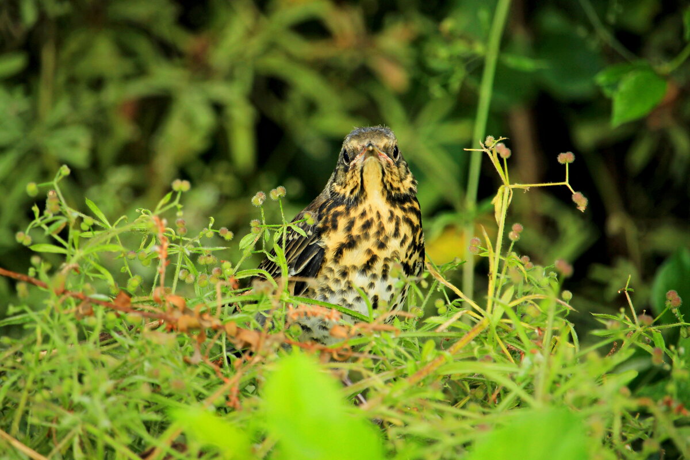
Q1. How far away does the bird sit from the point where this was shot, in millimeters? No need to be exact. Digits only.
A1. 645

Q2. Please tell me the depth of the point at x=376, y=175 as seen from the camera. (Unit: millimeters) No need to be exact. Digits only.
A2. 664

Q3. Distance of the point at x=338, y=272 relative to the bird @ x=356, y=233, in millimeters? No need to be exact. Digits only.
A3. 26

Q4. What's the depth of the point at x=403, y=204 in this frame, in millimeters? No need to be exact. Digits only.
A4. 670

